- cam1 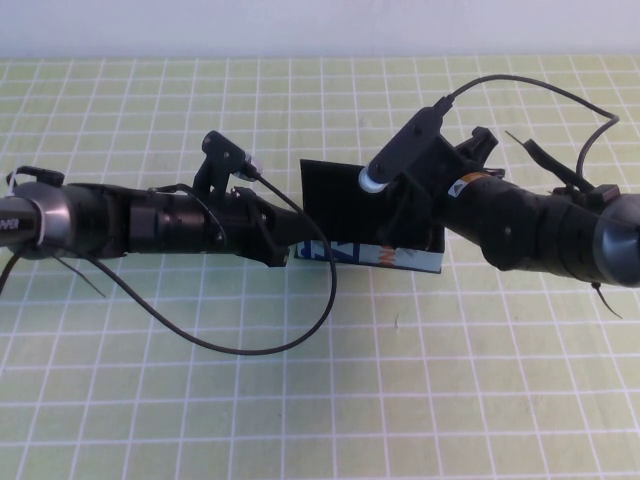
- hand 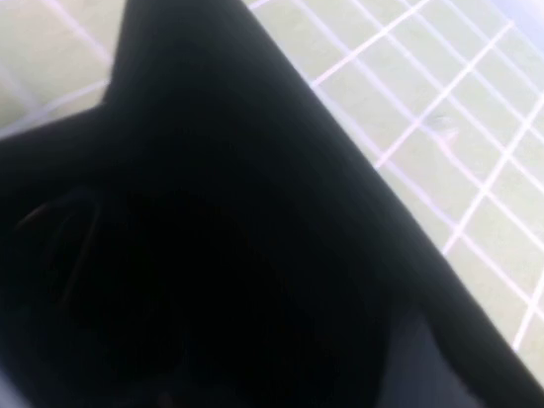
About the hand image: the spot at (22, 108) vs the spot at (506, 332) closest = spot at (22, 108)
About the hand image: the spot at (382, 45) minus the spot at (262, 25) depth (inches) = 1.8
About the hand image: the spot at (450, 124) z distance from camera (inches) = 13.1
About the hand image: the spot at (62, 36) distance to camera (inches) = 8.8
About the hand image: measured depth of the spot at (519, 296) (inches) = 11.1
